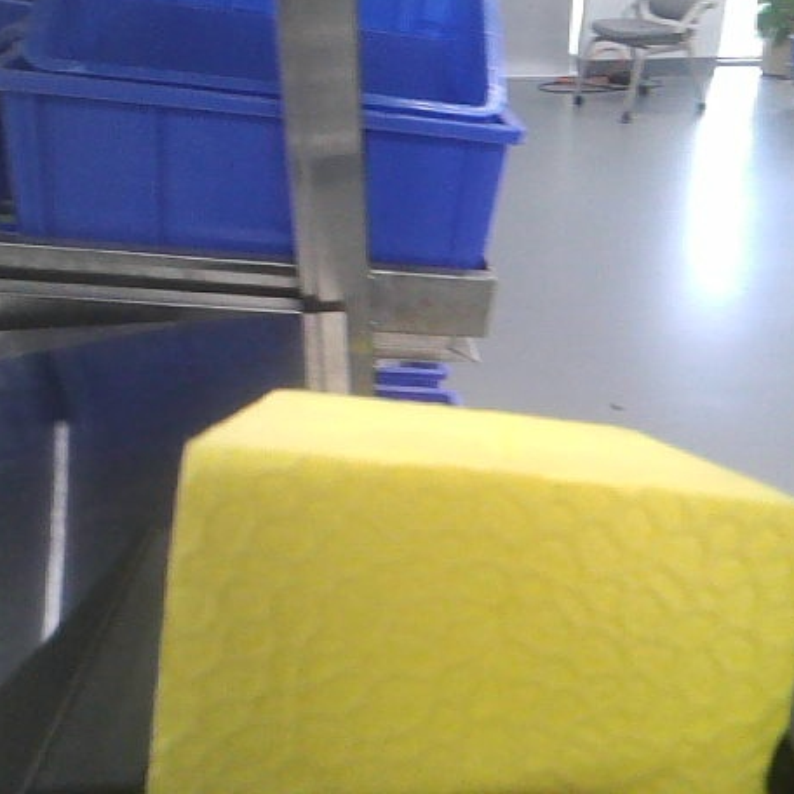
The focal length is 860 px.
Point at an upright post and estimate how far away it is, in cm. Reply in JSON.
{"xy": [324, 168], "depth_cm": 70.8}
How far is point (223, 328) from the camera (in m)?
0.739
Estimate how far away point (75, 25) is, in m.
0.860
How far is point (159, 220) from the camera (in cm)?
78.9
